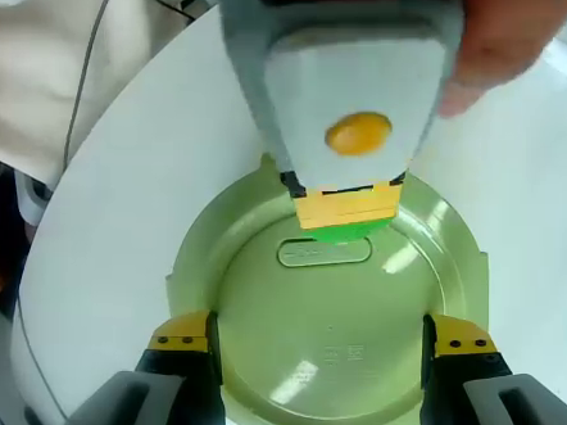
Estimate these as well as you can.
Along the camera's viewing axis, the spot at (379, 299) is 11.9 cm out.
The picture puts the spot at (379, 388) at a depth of 11.3 cm.
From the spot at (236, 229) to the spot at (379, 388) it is 10.9 cm.
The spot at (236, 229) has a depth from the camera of 12.8 cm.
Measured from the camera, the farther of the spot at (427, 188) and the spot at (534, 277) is the spot at (534, 277).
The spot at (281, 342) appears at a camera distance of 12.5 cm.
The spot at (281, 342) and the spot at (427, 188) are 10.3 cm apart.
